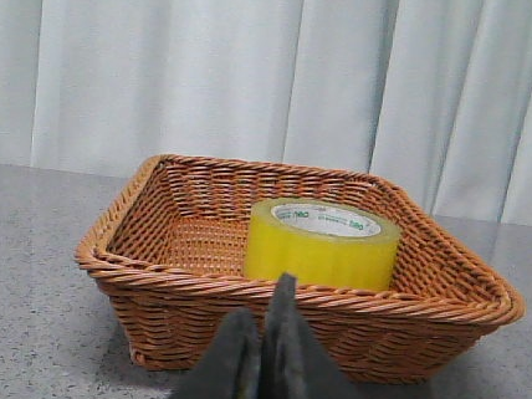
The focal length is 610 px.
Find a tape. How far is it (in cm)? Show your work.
Position in the image: (333, 245)
Edges: (248, 235), (395, 252)
Size in the image = sqrt((395 - 248)^2 + (252 - 235)^2) = 148 px
Actual size ≈ 10.4 cm
Depth = focal length * actual size / size in the image = 610 * 10.4 / 148 = 42.9 cm
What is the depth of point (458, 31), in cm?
75.7
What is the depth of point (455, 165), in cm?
80.4
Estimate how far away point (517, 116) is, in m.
0.81
